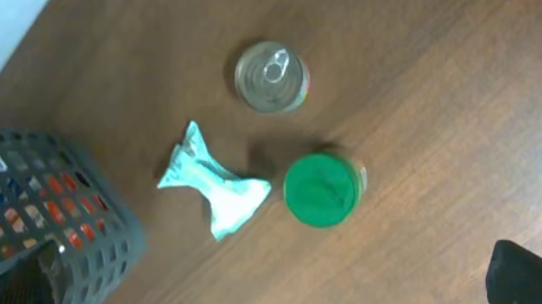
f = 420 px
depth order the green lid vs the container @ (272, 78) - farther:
the container
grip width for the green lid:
6.7 cm
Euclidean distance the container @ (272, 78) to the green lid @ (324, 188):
13.2 cm
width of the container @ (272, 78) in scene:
7.9 cm
